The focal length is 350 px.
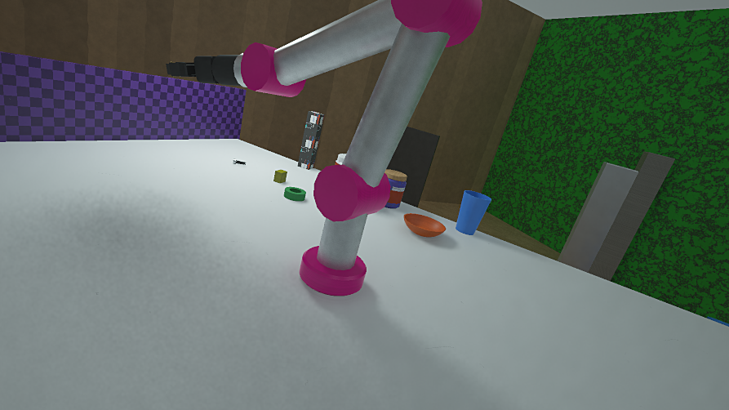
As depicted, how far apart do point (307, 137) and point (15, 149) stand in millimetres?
710

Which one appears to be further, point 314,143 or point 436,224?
point 314,143

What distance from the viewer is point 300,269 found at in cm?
56.6

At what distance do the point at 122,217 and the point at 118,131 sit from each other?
524 mm

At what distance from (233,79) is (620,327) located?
887 millimetres

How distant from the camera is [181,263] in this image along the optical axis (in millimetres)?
521

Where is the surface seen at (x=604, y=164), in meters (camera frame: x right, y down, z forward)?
(1.332, -0.224, 1.957)

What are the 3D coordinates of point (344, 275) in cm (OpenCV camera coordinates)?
(-3.1, 10.8, 53.5)

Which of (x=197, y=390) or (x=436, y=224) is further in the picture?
(x=436, y=224)

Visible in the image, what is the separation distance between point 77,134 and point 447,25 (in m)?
0.965

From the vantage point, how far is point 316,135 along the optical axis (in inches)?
46.26

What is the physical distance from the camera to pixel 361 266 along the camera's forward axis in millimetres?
576

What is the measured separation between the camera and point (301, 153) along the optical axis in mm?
1202

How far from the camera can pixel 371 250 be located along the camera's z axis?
0.727m

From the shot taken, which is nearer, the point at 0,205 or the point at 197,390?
the point at 197,390

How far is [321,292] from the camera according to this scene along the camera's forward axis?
538mm

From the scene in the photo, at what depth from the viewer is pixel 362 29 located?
1.557 feet
